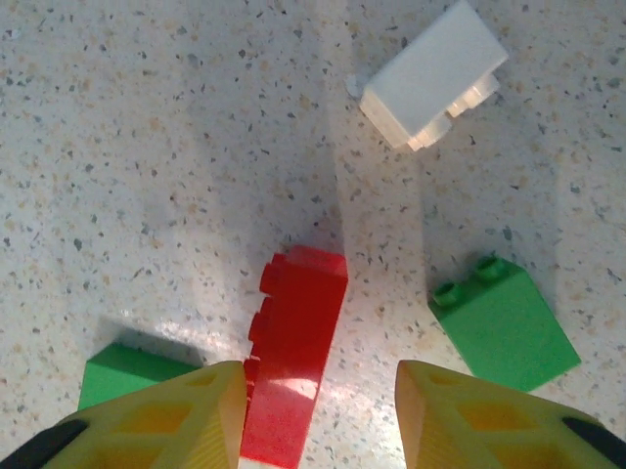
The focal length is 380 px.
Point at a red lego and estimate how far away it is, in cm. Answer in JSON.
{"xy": [303, 282], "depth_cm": 10.7}
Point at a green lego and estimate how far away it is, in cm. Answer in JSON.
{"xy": [499, 321], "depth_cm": 12.1}
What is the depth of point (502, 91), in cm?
12.5
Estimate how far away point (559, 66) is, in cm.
12.3
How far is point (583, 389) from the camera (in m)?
0.139
